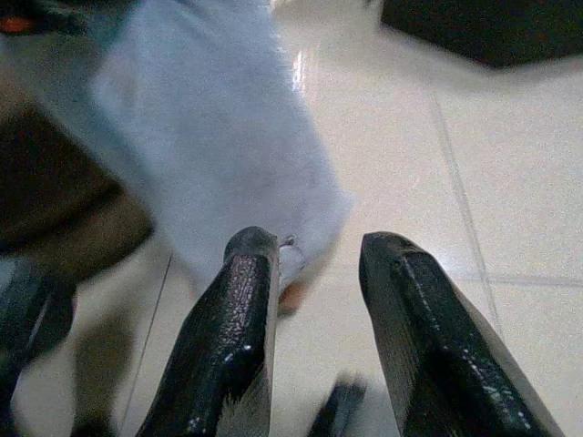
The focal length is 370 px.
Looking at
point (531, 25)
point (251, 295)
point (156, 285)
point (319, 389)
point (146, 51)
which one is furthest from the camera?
point (531, 25)

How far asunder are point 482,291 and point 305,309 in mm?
295

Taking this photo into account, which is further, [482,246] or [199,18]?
[482,246]

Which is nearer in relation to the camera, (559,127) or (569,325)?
(569,325)

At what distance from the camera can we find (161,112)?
30.2 centimetres

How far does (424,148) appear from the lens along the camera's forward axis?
2.602 ft

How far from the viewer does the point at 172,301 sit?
0.646 metres

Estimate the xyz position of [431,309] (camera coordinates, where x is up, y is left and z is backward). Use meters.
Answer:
(-0.016, -0.024, -0.063)

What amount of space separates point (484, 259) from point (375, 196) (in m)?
0.223

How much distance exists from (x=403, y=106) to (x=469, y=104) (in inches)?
6.23

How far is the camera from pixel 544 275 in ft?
2.036

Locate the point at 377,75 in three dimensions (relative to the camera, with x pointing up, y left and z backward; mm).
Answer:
(362, -224, -937)

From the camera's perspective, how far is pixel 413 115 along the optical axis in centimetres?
84.6

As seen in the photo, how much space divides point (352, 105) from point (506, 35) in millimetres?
431

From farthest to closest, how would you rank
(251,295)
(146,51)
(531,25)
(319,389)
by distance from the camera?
(531,25) > (319,389) > (146,51) > (251,295)

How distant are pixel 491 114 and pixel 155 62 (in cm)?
80.6

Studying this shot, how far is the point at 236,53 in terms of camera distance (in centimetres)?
30.4

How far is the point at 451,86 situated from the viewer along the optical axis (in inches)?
35.64

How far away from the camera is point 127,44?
27.1cm

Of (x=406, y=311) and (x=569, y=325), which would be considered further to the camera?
(x=569, y=325)

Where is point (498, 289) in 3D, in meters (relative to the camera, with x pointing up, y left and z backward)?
(-0.122, -0.347, -0.608)

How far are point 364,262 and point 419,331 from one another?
0.037 m

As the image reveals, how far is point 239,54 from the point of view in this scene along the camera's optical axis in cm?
30.5
